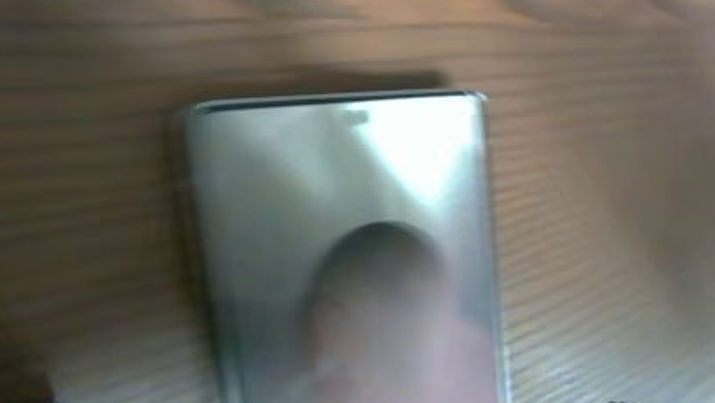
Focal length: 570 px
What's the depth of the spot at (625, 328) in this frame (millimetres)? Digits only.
210
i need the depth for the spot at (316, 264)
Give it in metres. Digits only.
0.117
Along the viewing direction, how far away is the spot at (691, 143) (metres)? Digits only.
0.244
